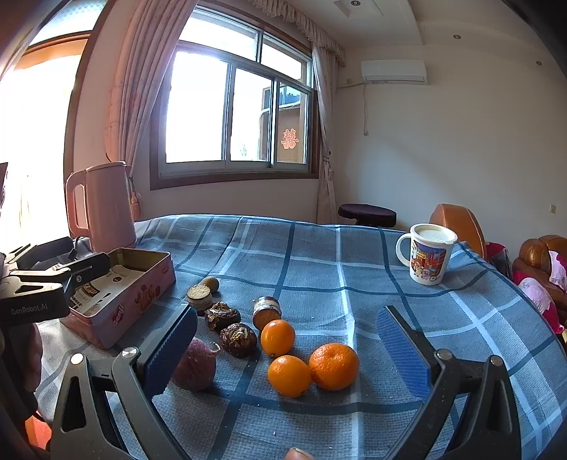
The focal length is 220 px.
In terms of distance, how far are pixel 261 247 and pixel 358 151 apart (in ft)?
7.737

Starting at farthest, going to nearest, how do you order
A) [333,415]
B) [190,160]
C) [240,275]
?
[190,160] > [240,275] > [333,415]

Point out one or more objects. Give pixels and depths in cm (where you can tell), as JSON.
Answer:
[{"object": "lidded mug", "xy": [429, 255], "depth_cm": 32.5}, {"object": "purple round fruit", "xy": [195, 364], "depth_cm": 14.4}, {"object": "small brown fruit", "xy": [211, 282]}]

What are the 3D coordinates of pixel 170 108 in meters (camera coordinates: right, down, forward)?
(-0.754, -0.886, 1.075)

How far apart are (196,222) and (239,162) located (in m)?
1.269

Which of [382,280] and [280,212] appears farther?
[280,212]

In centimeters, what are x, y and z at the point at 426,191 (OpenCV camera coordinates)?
(152.6, -57.0, 195.3)

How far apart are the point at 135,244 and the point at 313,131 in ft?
7.418

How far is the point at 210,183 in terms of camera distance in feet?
4.609

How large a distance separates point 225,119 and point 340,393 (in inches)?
68.37

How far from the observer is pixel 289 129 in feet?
6.799

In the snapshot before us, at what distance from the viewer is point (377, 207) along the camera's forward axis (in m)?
2.205

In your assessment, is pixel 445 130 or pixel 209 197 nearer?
pixel 209 197

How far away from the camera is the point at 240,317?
0.251 meters

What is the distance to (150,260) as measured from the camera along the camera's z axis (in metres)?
0.345

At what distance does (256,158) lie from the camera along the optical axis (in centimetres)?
182.9

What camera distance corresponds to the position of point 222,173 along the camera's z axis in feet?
4.788

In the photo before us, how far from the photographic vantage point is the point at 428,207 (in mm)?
1982
